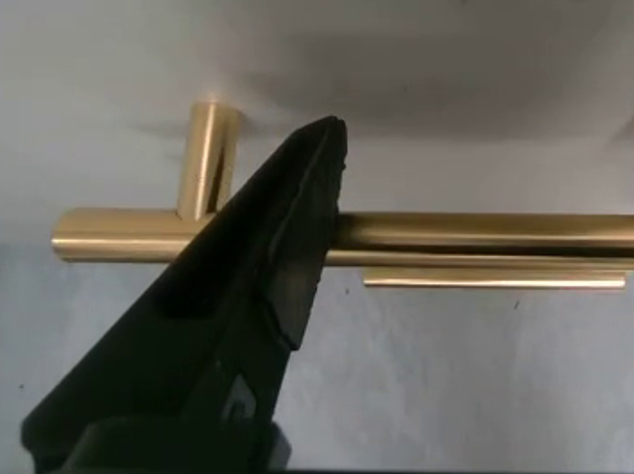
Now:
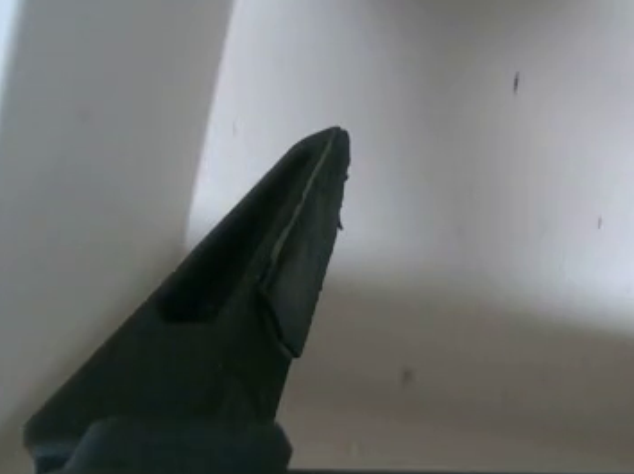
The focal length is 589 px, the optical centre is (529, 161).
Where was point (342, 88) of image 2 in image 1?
out of view
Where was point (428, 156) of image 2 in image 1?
out of view
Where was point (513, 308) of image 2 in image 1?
out of view
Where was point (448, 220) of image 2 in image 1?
out of view
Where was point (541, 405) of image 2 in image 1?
out of view
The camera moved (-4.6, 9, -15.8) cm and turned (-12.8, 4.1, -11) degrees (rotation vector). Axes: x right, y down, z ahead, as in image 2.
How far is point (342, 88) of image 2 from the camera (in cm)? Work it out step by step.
Same point in image 1: out of view, so can't triangulate
Depth by eye ≈ 33.0 cm
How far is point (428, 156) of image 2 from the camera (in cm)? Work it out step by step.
Same point in image 1: out of view, so can't triangulate
Depth by eye ≈ 33.6 cm
